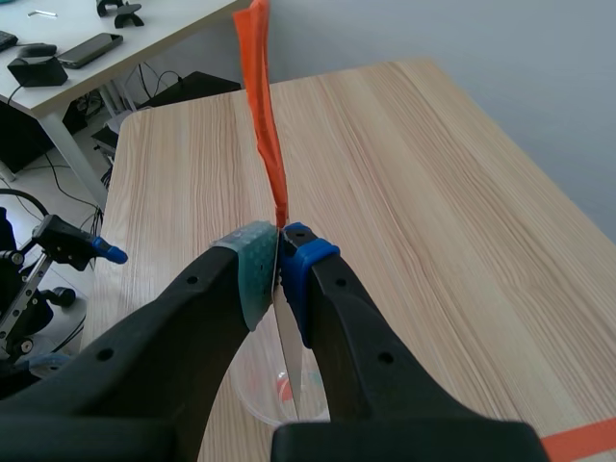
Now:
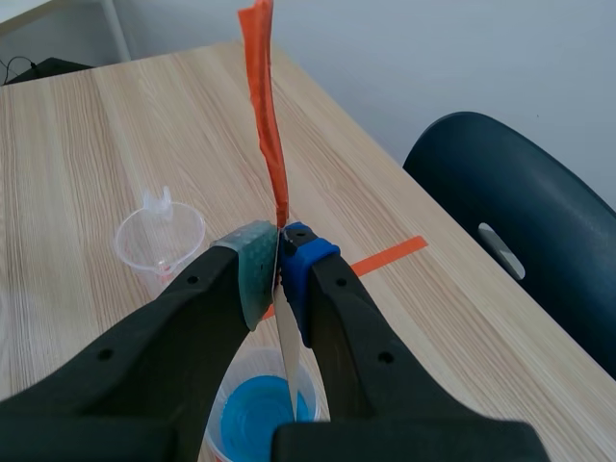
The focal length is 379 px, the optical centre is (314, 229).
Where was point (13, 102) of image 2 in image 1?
[152, 127]
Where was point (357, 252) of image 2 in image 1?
[571, 411]
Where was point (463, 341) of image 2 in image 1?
out of view
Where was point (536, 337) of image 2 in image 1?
out of view
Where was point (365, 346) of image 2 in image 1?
on the gripper
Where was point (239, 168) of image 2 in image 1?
[390, 237]
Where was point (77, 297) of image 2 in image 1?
hidden
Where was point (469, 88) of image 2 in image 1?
out of view
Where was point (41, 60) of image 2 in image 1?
[188, 73]
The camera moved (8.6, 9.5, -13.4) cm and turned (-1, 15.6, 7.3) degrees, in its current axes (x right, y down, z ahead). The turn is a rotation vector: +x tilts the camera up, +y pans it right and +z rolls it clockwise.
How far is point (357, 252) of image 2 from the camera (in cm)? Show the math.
In image 1: (571, 411)
Lens distortion: small
Without the rotation = (571, 411) rotated by (1, -15.6, -7.3) degrees = (457, 356)
Shift in y = 356 - 252 = 104 px
Pixels from centre = 356 - 229 = 127 px
Depth = (focal length × move down - pixels from centre × move ahead) / shift = (379 × 9.5 - 127 × (-13.4)) / 104 = (3600.5 - (-1701.8)) / 104 = 5302.3 / 104 = 51.0 cm
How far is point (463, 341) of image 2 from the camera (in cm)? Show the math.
In image 1: out of view, so can't triangulate
Depth ≈ 42.6 cm
